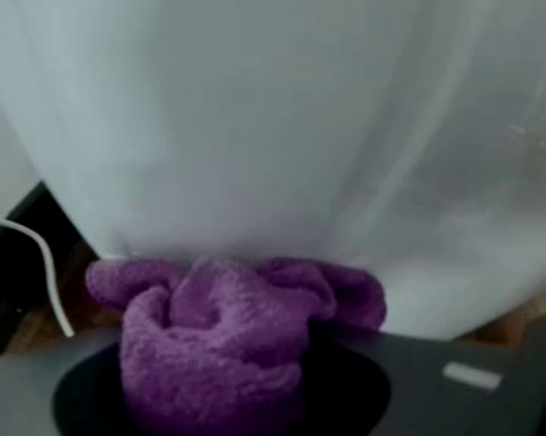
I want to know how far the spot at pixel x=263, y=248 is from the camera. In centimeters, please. Depth: 9.6 cm.
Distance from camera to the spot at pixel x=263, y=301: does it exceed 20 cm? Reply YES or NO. NO
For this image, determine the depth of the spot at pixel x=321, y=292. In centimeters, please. Approximately 9.4 cm.
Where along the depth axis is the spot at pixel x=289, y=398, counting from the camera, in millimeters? About 64 mm.
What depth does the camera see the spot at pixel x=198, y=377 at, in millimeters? Its depth is about 57 mm.
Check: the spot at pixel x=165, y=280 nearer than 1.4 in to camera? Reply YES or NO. NO
